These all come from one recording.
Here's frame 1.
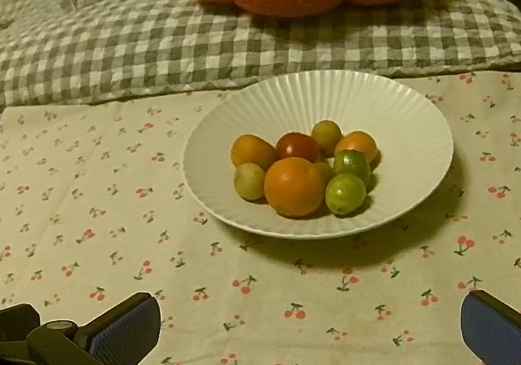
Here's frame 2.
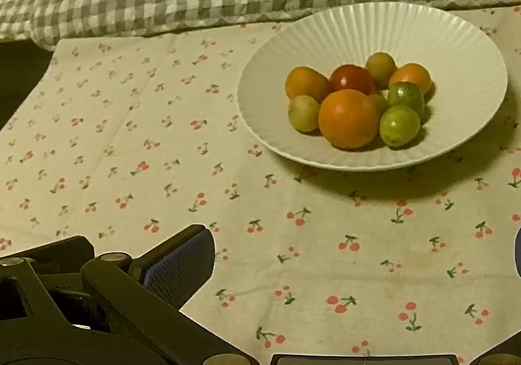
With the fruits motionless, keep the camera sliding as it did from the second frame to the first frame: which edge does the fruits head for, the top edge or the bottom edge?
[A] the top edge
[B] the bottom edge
B
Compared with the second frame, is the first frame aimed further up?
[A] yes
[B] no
A
